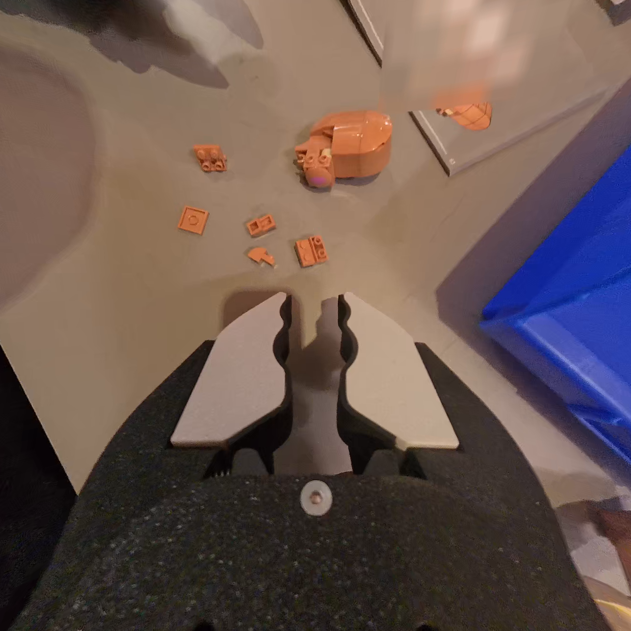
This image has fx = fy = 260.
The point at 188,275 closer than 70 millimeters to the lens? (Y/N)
N

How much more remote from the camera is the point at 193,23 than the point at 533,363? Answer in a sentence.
Taking the point at 533,363 as the reference, the point at 193,23 is farther away by 53 millimeters.

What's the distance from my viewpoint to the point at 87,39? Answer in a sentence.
The range from the camera to the point at 87,39 is 182 millimeters.

